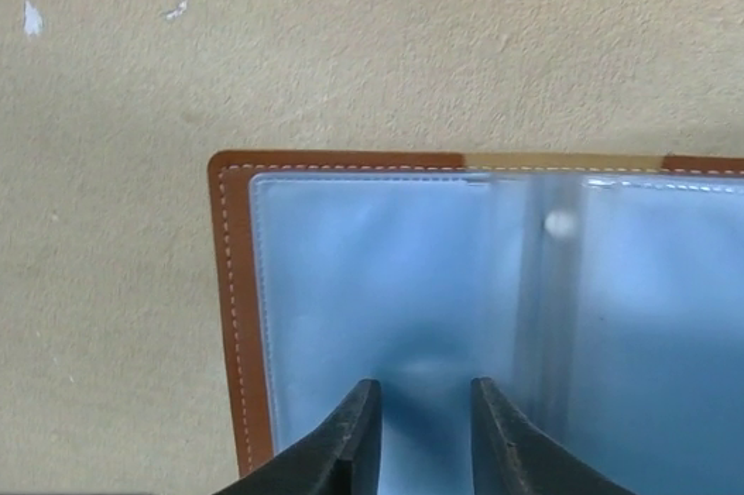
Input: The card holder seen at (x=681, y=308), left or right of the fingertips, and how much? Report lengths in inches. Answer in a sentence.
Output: The off-center distance of the card holder seen at (x=681, y=308) from the gripper centerline is 2.1in to the right.
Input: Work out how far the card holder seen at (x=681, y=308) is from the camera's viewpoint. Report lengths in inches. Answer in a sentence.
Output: The card holder seen at (x=681, y=308) has a depth from the camera of 5.1in.
